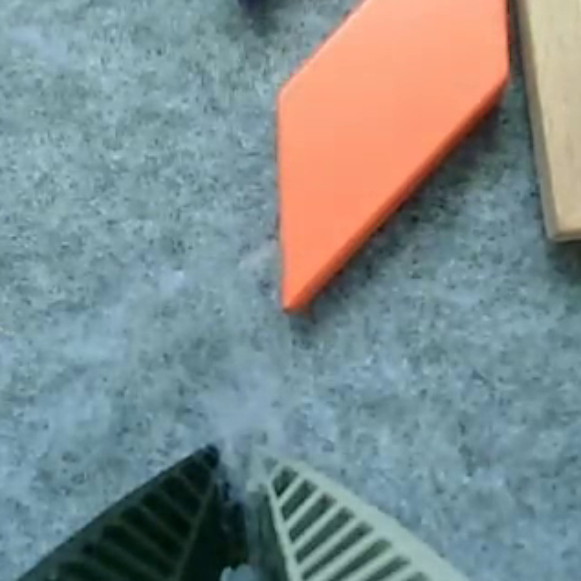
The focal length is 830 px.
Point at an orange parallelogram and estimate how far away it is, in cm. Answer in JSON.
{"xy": [411, 72], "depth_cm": 12.6}
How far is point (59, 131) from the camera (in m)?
0.144
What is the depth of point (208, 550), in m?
0.113
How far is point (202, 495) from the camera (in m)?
0.118
